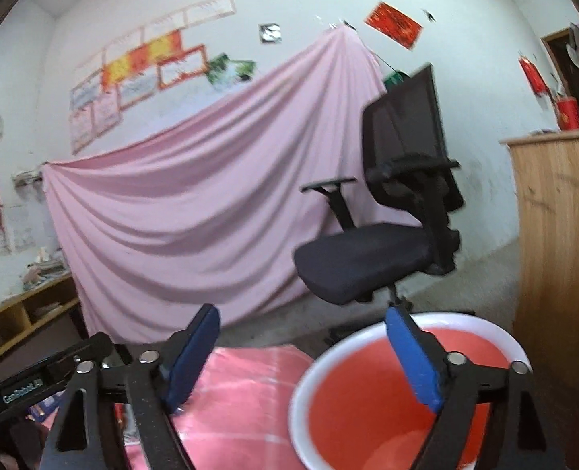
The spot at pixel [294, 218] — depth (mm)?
Approximately 1072 mm.
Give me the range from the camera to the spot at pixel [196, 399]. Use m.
Approximately 0.262 m.
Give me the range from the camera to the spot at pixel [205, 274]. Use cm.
Approximately 104.7 cm.
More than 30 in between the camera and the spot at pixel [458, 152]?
Yes.
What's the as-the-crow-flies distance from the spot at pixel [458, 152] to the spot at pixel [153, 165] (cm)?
Approximately 162.4 cm.
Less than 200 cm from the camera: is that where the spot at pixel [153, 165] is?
Yes.
